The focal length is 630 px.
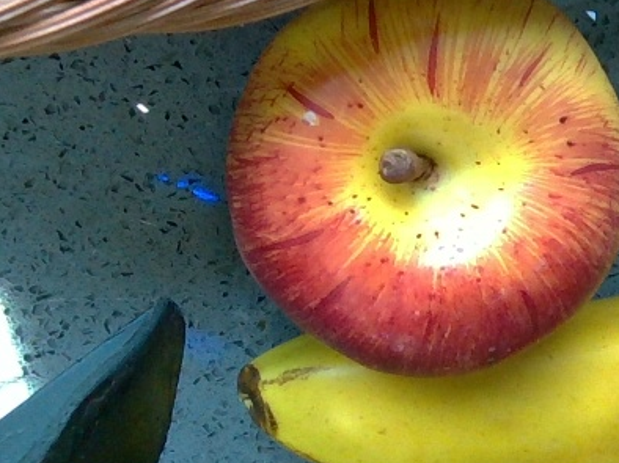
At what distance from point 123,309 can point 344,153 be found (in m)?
0.09

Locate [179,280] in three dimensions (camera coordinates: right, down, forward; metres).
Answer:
(-0.031, 0.012, 0.159)

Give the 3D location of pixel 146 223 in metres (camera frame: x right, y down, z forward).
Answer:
(-0.039, -0.002, 0.156)

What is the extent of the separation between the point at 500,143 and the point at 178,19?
0.169ft

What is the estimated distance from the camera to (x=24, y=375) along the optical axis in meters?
0.16

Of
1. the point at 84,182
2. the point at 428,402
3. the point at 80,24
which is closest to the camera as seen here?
the point at 80,24

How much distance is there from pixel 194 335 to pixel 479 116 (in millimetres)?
97

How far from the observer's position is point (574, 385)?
0.13m

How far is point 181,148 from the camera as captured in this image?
0.15 meters

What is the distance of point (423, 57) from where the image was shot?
0.09m

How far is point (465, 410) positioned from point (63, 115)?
113 millimetres

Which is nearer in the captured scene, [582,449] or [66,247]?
[582,449]

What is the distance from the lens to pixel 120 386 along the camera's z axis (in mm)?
83

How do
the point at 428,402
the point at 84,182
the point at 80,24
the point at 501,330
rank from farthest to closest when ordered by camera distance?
the point at 84,182 > the point at 428,402 > the point at 501,330 > the point at 80,24

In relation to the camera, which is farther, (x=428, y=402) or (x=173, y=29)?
(x=428, y=402)

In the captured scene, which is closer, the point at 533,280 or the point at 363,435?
the point at 533,280

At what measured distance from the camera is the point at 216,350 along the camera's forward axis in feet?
0.54

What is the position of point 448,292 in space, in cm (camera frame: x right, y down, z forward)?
(2.2, 1.0, 9.7)

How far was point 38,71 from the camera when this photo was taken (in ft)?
0.49

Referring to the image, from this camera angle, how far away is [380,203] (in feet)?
0.33

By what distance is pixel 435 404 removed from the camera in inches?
5.17

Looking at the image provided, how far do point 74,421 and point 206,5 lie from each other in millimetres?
52
